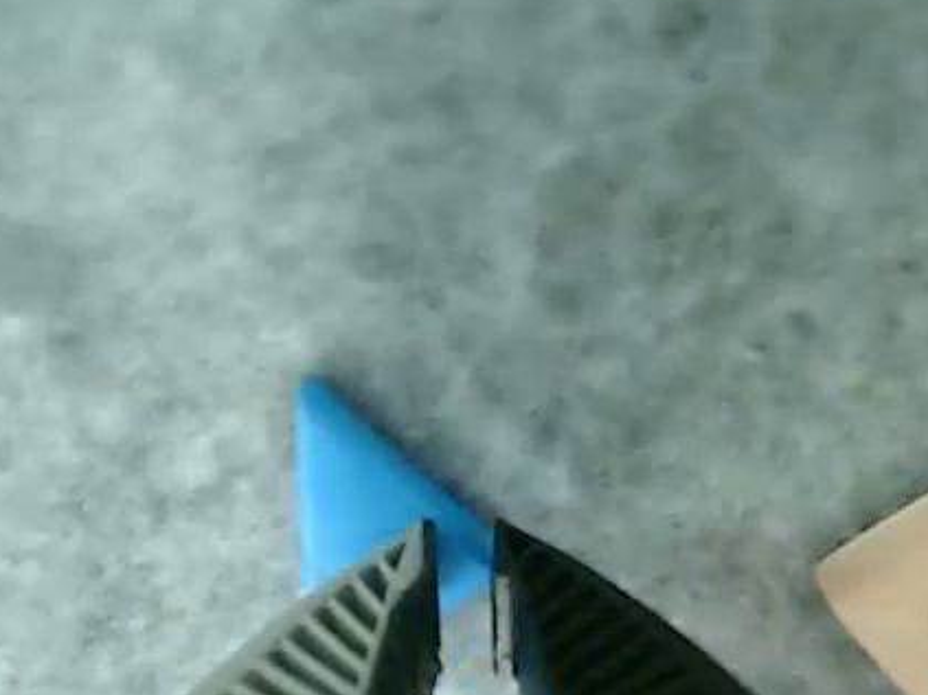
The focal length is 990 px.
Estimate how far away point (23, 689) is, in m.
0.136
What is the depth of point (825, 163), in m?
0.107
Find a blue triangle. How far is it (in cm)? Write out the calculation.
Position in the image: (363, 494)
Edges: (296, 480), (475, 514)
Apparent span = √((475 − 296)² + (514 − 480)²) = 182 px
True span ≈ 2.2 cm
Distance = focal length × true span / apparent span = 990 × 2.2 / 182 = 12.0 cm
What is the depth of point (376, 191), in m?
0.106
